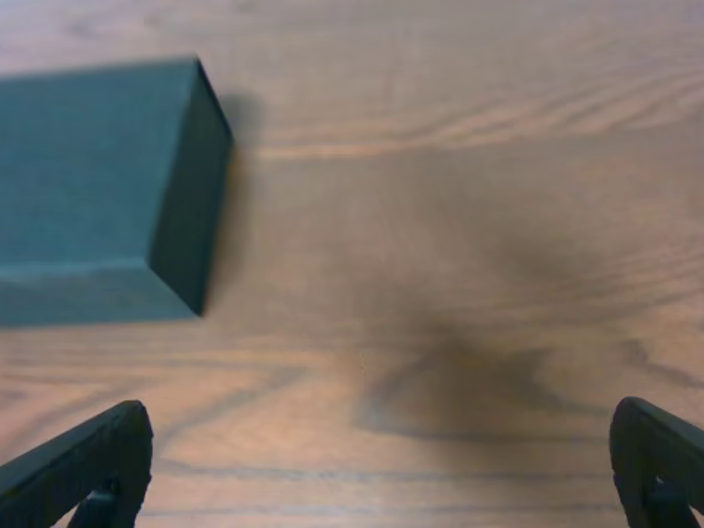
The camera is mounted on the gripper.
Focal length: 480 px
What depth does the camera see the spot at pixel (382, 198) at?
37.5 cm.
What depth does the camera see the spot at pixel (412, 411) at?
29.1 cm.
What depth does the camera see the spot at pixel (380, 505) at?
26.8 cm.
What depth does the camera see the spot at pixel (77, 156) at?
32.2 cm.
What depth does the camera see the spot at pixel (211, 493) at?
28.5 cm.
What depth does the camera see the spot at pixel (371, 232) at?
36.1 cm.
